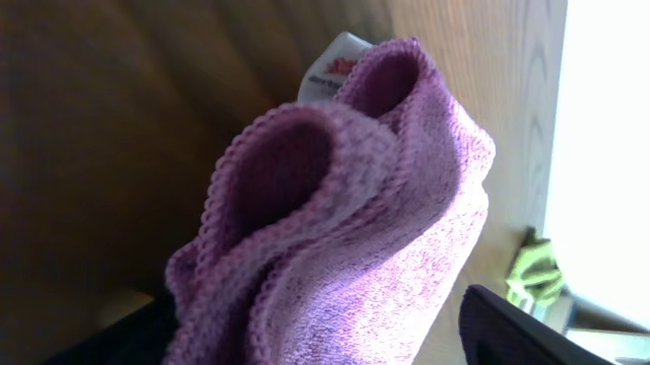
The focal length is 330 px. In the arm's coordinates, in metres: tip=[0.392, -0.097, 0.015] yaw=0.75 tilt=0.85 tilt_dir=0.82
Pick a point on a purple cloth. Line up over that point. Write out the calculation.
Purple cloth: at (312, 275)
Going straight down, the gripper lands at: (322, 298)
Gap right in the picture ≈ -0.008 m
Gap up in the picture ≈ 0.014 m
Picture right, in the arm's axes = (cos(yaw), sin(yaw)) = (cos(0.75), sin(0.75)) = (0.732, 0.682)
Picture up, in the arm's axes = (-sin(yaw), cos(yaw)) = (-0.682, 0.732)
Move = gap right * picture right + gap up * picture up = -0.008 * (0.732, 0.682) + 0.014 * (-0.682, 0.732) = (-0.015, 0.005) m
New position = tip + move = (0.392, -0.097) + (-0.015, 0.005) = (0.377, -0.092) m
Length of the move = sqrt((-0.015)^2 + 0.005^2) = 0.016 m
Lined up to begin with (within 0.02 m)? 0.016 < 0.02, so yes
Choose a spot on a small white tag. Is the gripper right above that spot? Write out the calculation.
Small white tag: at (328, 72)
Going straight down, the gripper lands at: (322, 298)
Gap right in the picture ≈ 0.028 m
Gap up in the picture ≈ 0.059 m
Picture right, in the arm's axes = (cos(yaw), sin(yaw)) = (cos(0.75), sin(0.75)) = (0.732, 0.682)
Picture up, in the arm's axes = (-sin(yaw), cos(yaw)) = (-0.682, 0.732)
Move = gap right * picture right + gap up * picture up = 0.028 * (0.732, 0.682) + 0.059 * (-0.682, 0.732) = (-0.020, 0.062) m
New position = tip + move = (0.392, -0.097) + (-0.020, 0.062) = (0.372, -0.035) m
Length of the move = sqrt((-0.020)^2 + 0.062^2) = 0.065 m
Lined up (within 0.02 m)? 0.065 >= 0.02, so no
